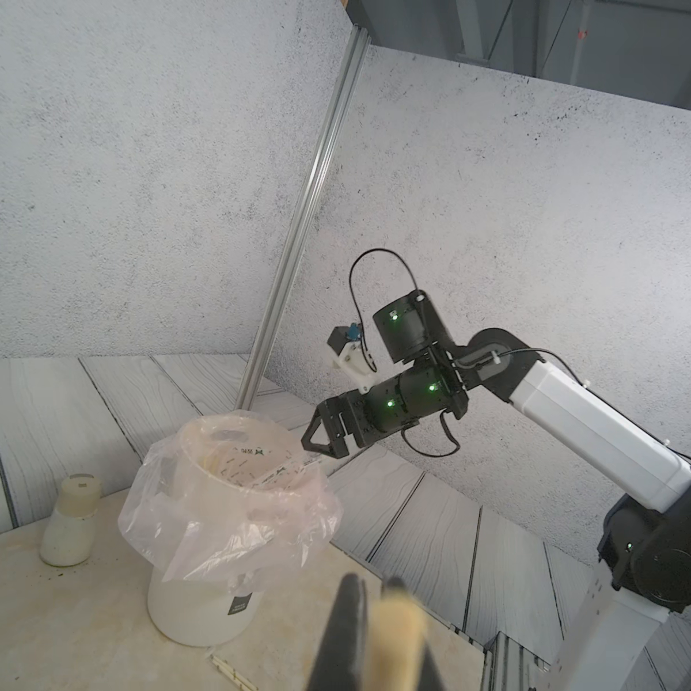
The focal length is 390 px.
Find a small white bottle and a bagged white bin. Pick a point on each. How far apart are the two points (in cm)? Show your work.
Small white bottle: at (69, 521), depth ≈ 52.6 cm
Bagged white bin: at (194, 609), depth ≈ 49.3 cm
Offset across the image ≈ 20.8 cm
Depth offset = 52.6 - 49.3 = 3.3 cm
Total distance = √(offset across the image² + depth offset²) = √(20.8² + 3.3²) = 21.1 cm
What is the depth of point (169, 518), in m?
0.410
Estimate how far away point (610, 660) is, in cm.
39.8
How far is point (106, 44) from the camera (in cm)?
45.7
